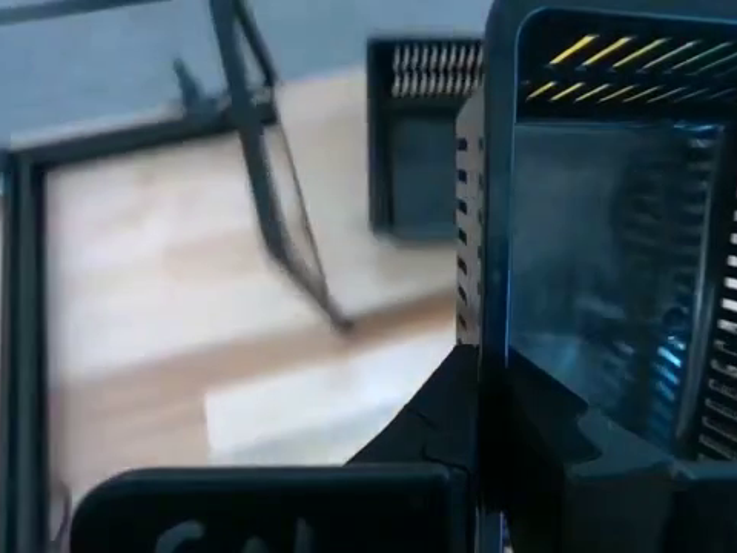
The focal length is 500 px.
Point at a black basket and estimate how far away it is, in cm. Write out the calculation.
Position in the image: (423, 69)
Edges: (424, 39), (424, 240)
Apparent size = 240 − 39 = 201 px
Physical size ≈ 14.3 cm
Distance from the camera = focal length × physical size / apparent size = 500 × 14.3 / 201 = 35.6 cm
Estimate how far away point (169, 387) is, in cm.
36.8
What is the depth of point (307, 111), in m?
0.395
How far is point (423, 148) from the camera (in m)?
0.392
